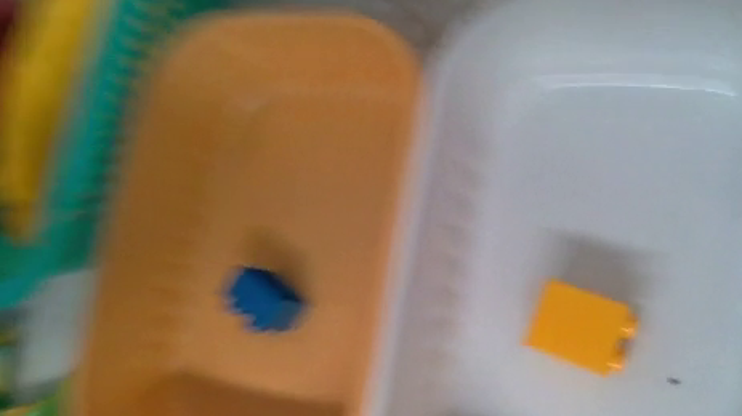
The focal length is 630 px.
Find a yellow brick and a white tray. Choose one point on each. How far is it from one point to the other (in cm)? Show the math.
Yellow brick: at (582, 324), depth ≈ 27.0 cm
White tray: at (712, 154), depth ≈ 29.3 cm
Offset across the image ≈ 10.2 cm
Depth offset = 29.3 - 27.0 = 2.3 cm
Distance = √(offset across the image² + depth offset²) = √(10.2² + 2.3²) = 10.5 cm
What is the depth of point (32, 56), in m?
0.362
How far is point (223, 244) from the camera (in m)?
0.376
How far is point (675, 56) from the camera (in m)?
0.284
